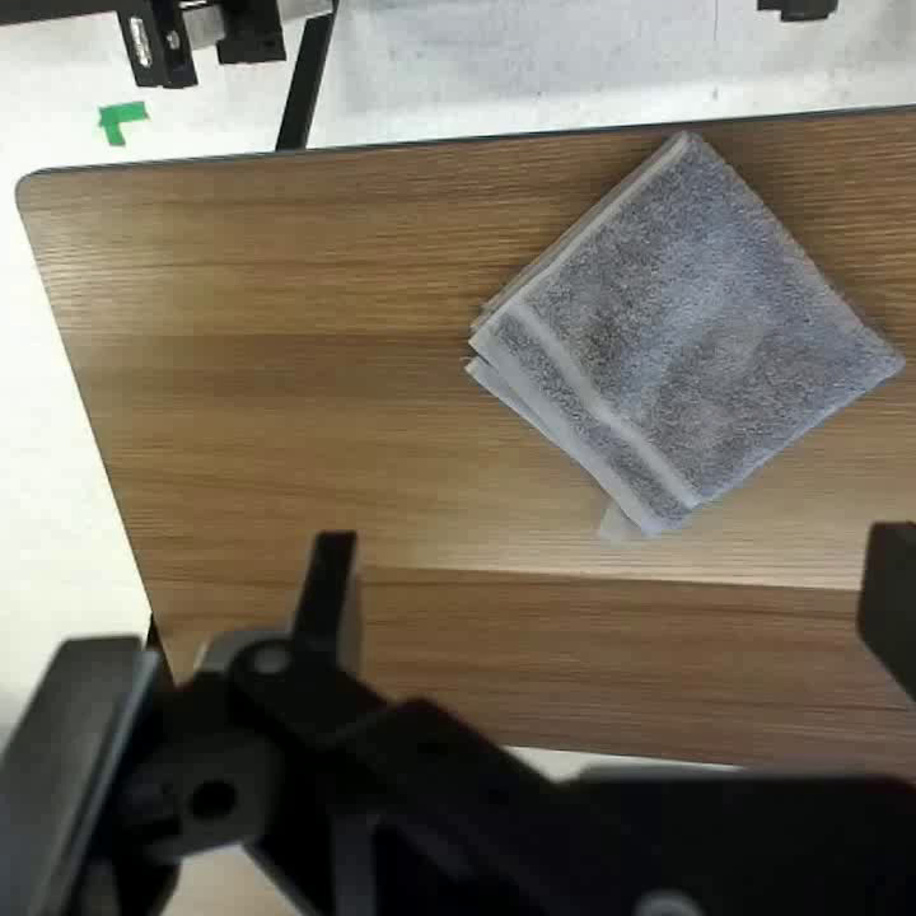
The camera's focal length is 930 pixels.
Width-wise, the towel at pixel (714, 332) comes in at 7 inches.
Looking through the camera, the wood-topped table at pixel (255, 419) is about 24 inches away.
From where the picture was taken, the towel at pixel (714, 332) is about 19 inches away.
